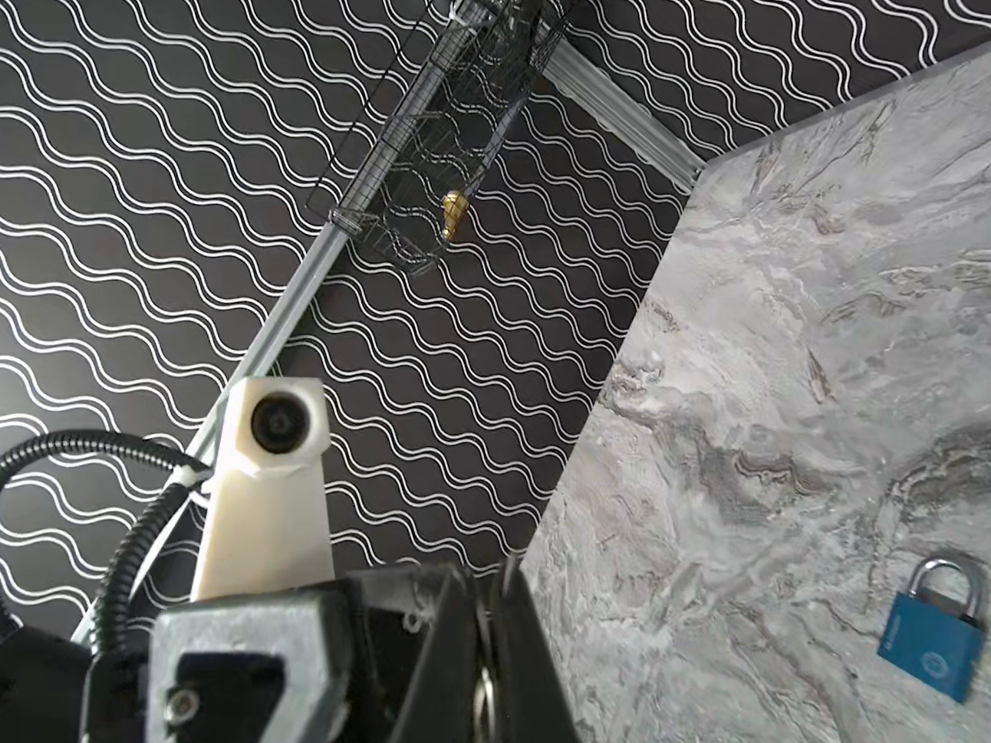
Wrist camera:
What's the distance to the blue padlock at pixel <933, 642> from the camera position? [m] 0.260 m
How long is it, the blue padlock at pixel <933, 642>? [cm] 6.2 cm
